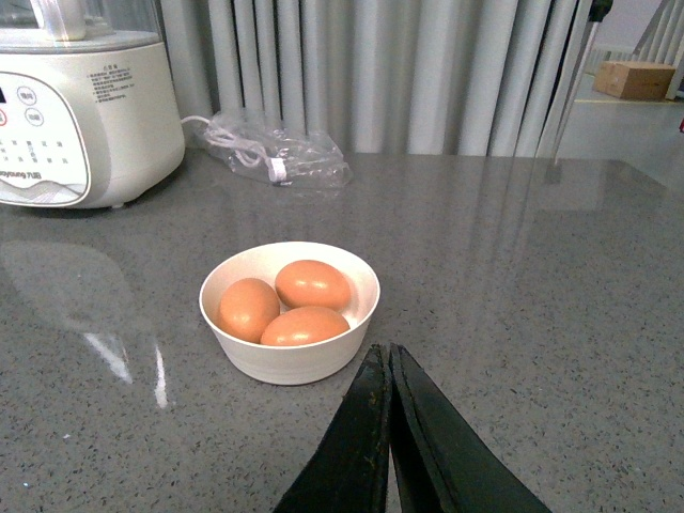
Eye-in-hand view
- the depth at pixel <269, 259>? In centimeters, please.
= 33.0
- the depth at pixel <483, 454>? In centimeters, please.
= 6.6
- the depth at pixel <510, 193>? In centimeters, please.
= 55.6
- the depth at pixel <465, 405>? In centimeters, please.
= 26.4
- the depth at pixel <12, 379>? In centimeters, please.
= 27.6
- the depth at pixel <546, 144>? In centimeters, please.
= 68.8
